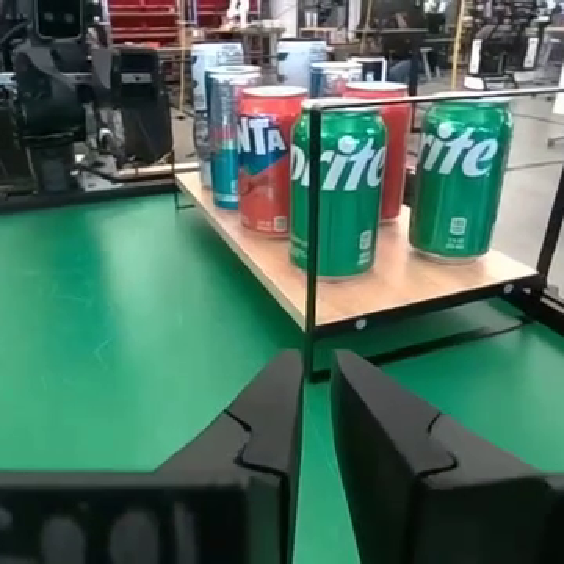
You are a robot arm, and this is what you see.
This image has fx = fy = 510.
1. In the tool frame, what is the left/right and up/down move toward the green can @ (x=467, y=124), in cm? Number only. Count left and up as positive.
(-12.6, 3.6)
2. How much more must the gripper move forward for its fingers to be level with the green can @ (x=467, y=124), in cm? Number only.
27.0
